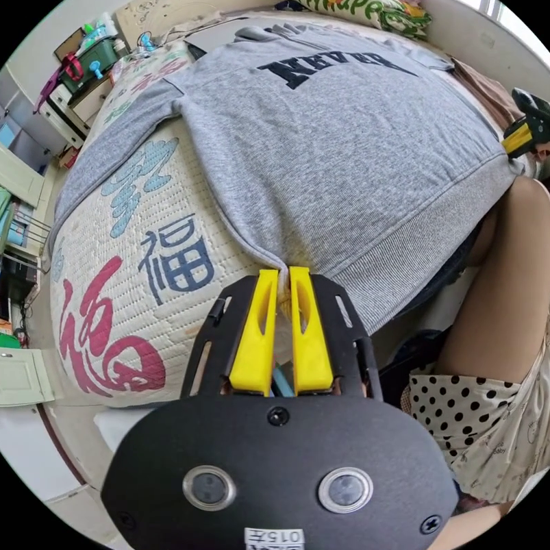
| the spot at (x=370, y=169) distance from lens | 210 millimeters. |
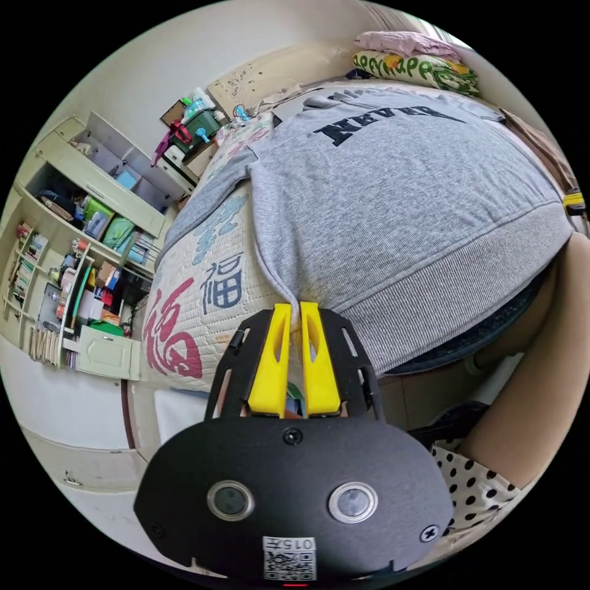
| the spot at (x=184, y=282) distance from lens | 337 millimeters. |
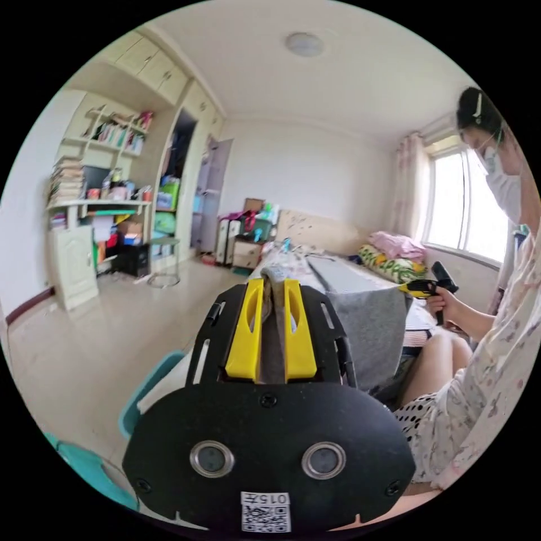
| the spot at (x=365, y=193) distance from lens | 2752 millimeters. |
